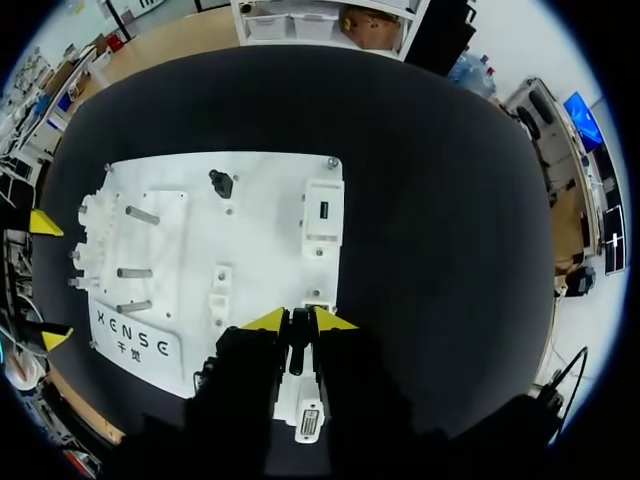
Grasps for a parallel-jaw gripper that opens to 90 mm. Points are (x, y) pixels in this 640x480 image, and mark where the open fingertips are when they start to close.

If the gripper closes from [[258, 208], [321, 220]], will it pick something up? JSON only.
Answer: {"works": false, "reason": "finger_hits_object"}

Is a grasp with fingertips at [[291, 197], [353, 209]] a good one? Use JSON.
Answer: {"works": true}

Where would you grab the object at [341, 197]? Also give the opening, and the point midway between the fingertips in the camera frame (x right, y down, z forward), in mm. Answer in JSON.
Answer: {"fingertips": [[289, 215], [353, 218]], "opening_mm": 49, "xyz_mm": [10, -14, 163]}

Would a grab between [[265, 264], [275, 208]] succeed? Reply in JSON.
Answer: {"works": false, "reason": "misses"}

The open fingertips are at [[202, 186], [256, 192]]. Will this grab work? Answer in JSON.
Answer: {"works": true}

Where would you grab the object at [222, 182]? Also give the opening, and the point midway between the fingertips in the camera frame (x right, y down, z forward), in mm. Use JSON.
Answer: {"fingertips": [[210, 189], [245, 191]], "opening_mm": 31, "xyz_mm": [-64, -35, 156]}

